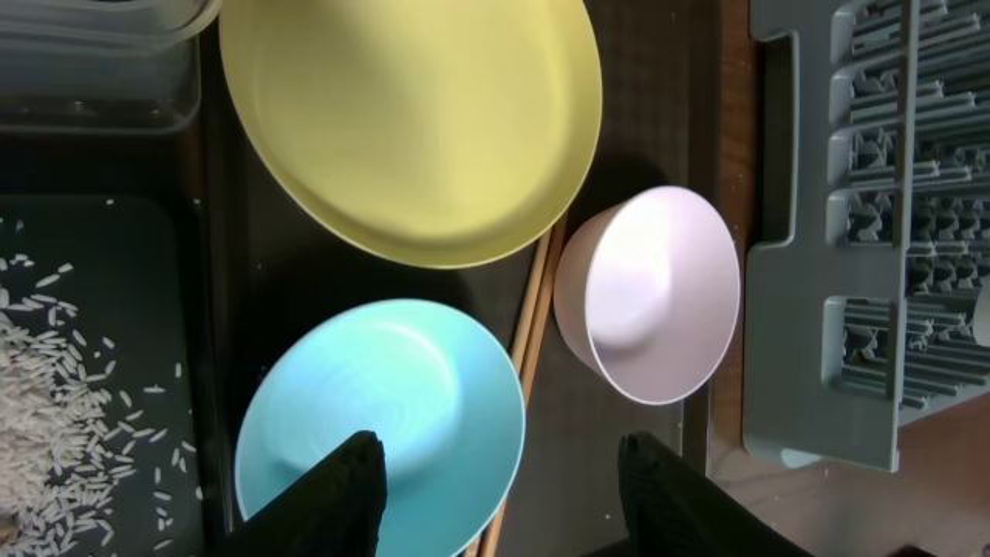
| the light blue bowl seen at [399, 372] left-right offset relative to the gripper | left by 4.8 cm |
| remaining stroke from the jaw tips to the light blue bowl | 13.2 cm |
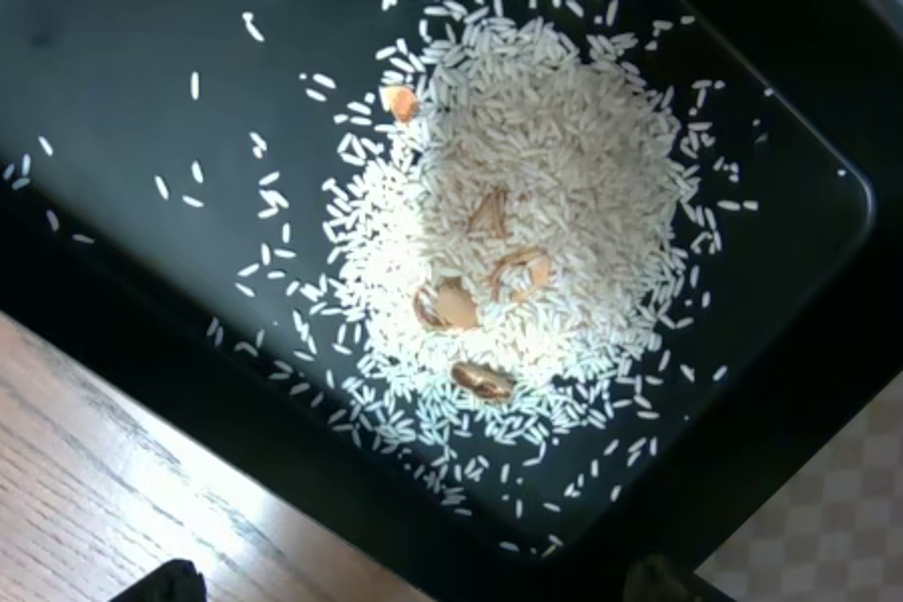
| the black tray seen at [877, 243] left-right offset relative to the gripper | right by 14.4 cm |
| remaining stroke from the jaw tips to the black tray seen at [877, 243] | 12.5 cm |
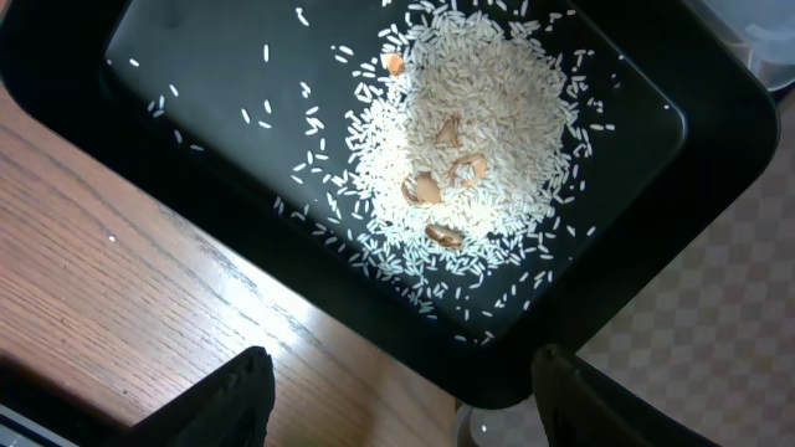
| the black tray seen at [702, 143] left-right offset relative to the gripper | right by 14.7 cm |
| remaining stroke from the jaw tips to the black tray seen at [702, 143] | 12.1 cm |
